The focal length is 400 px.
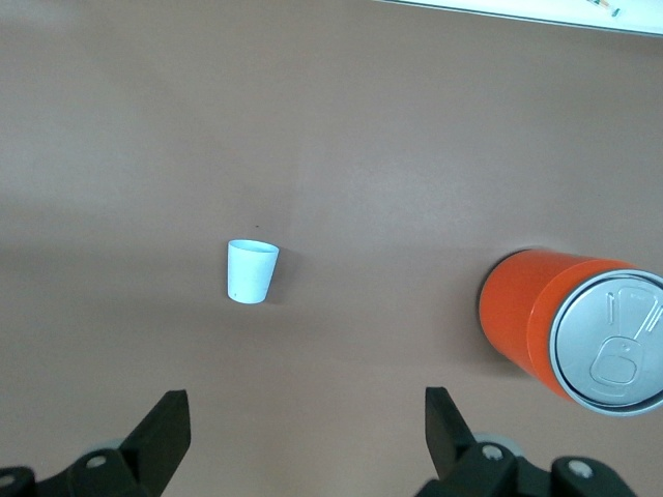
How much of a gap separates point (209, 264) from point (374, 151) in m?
0.318

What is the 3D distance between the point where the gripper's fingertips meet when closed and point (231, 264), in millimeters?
452

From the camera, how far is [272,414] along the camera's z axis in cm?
66.0

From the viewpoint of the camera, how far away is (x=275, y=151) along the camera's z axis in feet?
2.064

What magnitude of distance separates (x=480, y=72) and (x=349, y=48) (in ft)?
0.675

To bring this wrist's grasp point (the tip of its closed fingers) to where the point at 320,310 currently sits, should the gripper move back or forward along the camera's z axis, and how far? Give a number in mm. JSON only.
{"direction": "forward", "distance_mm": 483}

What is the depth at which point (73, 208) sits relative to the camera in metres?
0.639

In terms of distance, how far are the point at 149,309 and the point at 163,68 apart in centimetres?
38.2

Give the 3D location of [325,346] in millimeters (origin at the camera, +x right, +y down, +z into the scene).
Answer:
(-14, 156, 651)

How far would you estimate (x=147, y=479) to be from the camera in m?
0.118

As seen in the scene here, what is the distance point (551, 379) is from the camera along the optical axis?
0.458 meters

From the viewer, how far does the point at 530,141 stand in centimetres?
62.4

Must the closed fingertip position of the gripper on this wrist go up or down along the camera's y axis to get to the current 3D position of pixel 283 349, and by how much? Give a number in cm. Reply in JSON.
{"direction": "down", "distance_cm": 10.2}

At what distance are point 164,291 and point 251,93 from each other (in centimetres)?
34.5

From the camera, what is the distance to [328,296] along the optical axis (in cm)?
64.5

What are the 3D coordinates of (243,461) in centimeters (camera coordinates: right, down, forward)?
(-15.1, 35.4, 66.6)

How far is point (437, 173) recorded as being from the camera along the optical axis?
24.76 inches

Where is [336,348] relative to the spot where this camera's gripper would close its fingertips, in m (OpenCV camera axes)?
(0.014, 0.100, 0.487)

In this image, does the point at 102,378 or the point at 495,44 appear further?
the point at 102,378

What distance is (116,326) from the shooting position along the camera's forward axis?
65.2 cm

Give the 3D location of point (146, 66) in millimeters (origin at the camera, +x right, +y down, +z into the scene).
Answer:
(-293, -287, 621)

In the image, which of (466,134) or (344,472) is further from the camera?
(344,472)

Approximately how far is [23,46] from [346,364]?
28.17 inches

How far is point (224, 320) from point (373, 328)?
0.794ft
